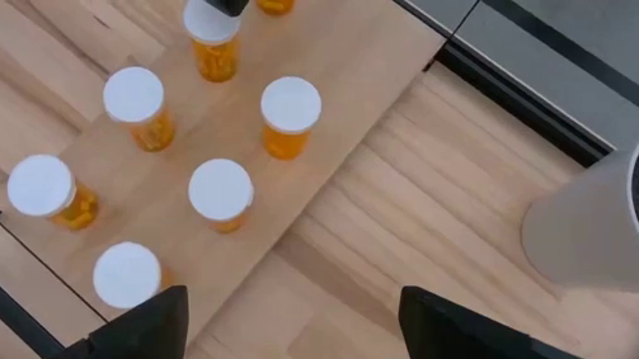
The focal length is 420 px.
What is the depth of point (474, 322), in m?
0.081
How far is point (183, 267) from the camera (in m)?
0.351
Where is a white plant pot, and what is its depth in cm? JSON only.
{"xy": [586, 245], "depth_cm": 32.1}
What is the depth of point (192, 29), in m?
0.321
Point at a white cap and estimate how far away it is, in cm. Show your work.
Position in the image: (290, 100)
Endpoints: (261, 105), (320, 105)
Span in pixels = 320 − 261 = 59 px
Actual span ≈ 4.5 cm
Depth = focal length × actual span ÷ span in pixels = 420 × 4.5 ÷ 59 = 32.0 cm
